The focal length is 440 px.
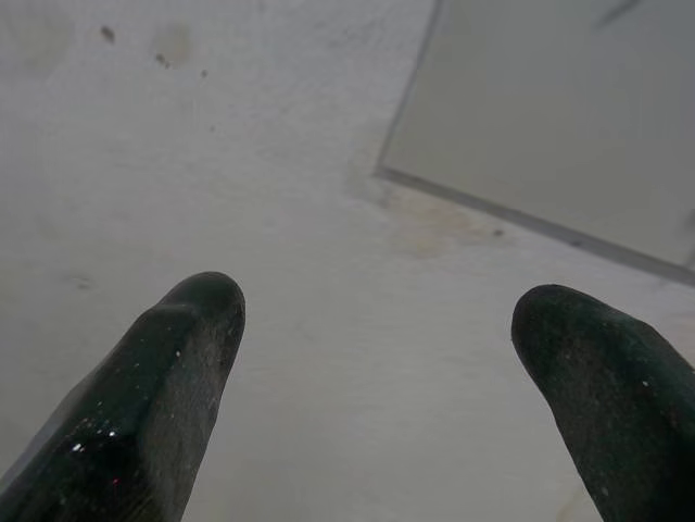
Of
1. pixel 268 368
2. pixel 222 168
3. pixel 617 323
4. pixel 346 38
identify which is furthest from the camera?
pixel 268 368

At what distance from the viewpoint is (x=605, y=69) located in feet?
0.814

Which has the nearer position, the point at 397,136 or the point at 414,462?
the point at 397,136

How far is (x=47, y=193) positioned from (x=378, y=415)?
0.973ft

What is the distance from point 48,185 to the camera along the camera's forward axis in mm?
297

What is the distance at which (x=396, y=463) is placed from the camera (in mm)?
386

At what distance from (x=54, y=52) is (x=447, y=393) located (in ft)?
1.163

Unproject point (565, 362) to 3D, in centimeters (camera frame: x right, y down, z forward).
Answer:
(4.0, 1.9, 8.3)

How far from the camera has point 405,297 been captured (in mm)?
319

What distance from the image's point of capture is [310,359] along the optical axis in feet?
1.138

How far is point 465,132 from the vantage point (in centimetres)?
26.8

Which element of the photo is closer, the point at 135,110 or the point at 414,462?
the point at 135,110

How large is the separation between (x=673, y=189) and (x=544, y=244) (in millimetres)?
82

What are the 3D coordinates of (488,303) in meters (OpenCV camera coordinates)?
(0.097, 0.032, 0.318)

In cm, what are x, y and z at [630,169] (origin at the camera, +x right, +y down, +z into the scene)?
(17.0, -5.6, 27.0)

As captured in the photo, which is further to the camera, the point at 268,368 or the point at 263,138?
the point at 268,368

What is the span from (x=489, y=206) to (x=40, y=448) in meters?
0.272

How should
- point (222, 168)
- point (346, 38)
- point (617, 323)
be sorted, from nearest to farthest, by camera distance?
point (617, 323), point (346, 38), point (222, 168)

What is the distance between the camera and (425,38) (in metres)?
0.248

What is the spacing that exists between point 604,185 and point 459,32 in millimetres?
130

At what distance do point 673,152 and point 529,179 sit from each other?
84mm

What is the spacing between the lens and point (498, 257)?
0.302 meters

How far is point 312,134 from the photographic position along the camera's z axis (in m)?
0.275
